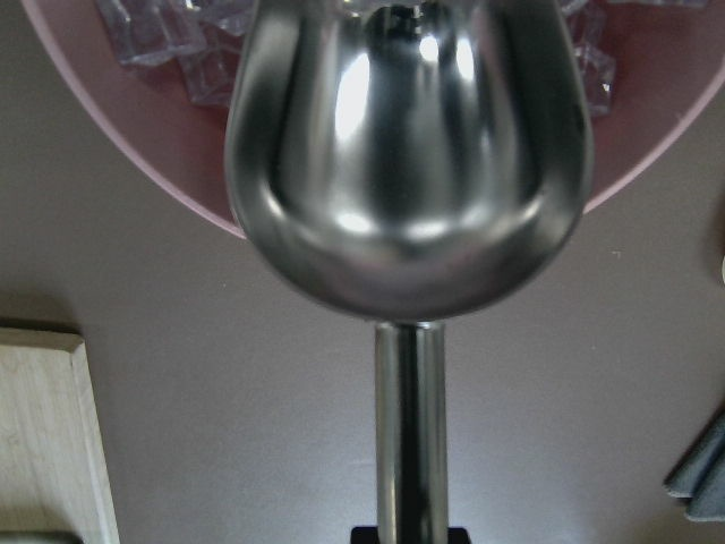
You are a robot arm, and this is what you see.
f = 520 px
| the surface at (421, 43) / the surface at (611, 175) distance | 10.2 cm |
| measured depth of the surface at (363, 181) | 10.4 cm |
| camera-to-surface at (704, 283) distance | 29.7 cm |
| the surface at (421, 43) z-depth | 10.1 cm |
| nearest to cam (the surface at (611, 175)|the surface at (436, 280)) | The surface at (436, 280) |
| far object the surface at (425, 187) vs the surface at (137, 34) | The surface at (137, 34) |
